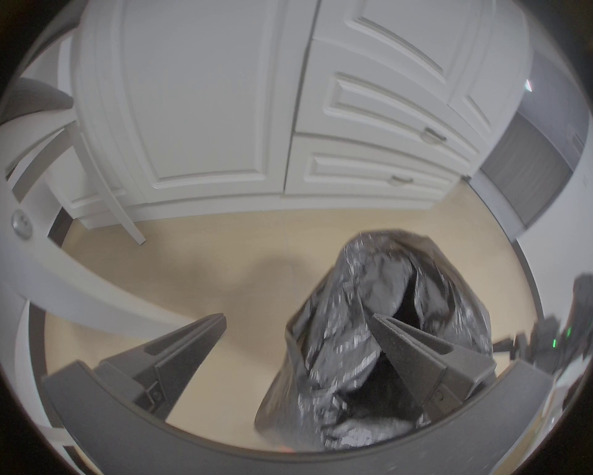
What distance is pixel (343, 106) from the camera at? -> 25.8 cm
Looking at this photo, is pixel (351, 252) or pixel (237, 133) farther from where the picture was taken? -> pixel (237, 133)
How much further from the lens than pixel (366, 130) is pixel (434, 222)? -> 34.8 cm
